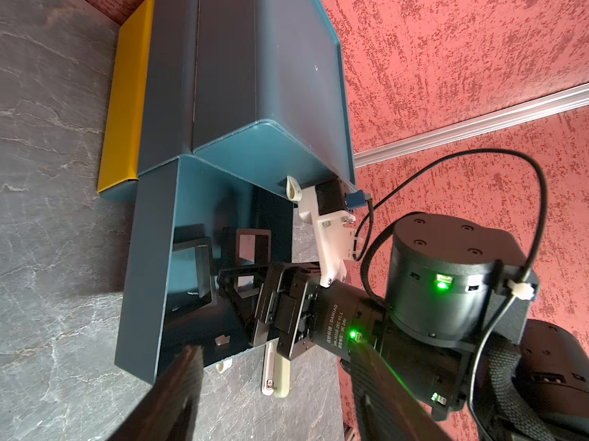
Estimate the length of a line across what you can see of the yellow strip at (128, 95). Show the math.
Real span ~ 19.8 cm
Edges: (117, 184), (140, 5)
Span in pixels = sqrt((140 - 117)**2 + (184 - 5)**2) = 180 px
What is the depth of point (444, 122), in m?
0.678
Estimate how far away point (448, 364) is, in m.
0.161
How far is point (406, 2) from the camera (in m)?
0.349
